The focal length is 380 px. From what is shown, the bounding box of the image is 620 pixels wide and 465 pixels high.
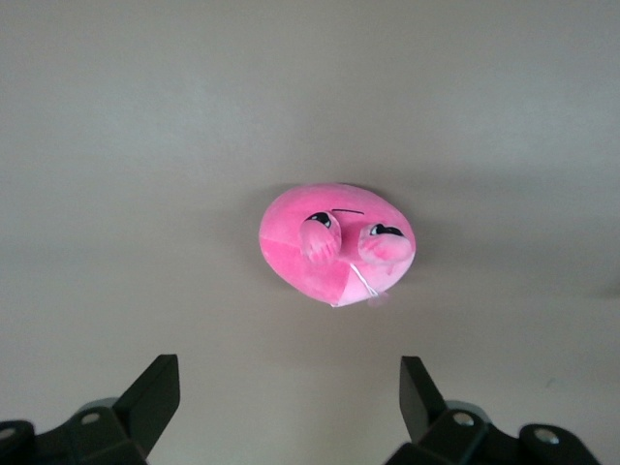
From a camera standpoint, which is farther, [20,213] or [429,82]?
[20,213]

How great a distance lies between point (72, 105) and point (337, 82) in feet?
1.155

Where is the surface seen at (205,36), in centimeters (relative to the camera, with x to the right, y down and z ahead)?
(-13.6, -25.5, 47.4)

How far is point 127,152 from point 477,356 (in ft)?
1.940

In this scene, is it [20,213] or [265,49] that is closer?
[265,49]

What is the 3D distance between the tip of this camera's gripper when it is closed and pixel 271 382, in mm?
459

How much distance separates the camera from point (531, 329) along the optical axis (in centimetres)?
56.6

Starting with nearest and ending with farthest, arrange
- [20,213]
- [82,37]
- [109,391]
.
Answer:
1. [82,37]
2. [20,213]
3. [109,391]

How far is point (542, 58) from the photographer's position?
18.85 inches

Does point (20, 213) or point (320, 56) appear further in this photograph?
point (20, 213)

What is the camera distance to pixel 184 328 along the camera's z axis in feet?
1.862

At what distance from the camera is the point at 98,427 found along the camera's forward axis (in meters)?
0.106

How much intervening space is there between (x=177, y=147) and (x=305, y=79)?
193 mm

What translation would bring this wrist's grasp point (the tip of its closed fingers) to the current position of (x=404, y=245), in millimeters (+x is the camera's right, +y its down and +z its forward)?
(96, -54, 189)

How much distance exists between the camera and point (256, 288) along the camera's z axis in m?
0.552

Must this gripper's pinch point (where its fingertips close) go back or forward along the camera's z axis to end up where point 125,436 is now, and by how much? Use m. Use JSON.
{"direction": "back", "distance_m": 0.057}

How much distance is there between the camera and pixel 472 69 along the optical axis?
48.2cm

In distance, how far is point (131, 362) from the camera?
58.1 cm

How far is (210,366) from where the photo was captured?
0.582 m

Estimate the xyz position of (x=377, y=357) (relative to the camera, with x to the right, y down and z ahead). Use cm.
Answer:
(9.9, 18.7, 57.8)

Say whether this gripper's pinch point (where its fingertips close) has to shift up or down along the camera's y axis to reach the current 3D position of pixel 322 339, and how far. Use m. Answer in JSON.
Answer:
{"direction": "down", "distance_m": 0.094}

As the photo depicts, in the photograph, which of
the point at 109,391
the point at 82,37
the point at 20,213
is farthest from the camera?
the point at 109,391

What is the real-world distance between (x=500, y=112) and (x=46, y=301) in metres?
0.701

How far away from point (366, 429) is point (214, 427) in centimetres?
24.8

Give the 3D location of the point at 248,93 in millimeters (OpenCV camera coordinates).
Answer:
(-84, -187, 490)

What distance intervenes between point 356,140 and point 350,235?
17.6cm

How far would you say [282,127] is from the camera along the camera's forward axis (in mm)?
499
